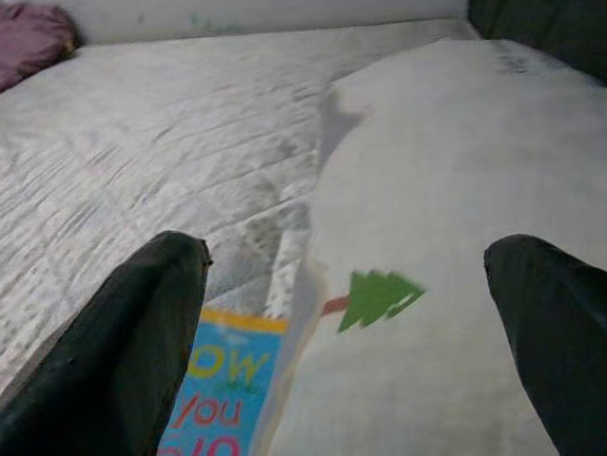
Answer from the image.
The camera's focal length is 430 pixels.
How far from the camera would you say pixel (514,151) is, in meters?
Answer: 0.269 meters
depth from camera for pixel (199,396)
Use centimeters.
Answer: 35.3 centimeters
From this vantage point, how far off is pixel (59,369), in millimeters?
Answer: 57 millimeters
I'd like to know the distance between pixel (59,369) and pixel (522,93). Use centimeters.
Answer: 35.6 centimeters
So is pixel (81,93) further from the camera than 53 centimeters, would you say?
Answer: yes
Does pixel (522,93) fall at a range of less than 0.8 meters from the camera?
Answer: yes
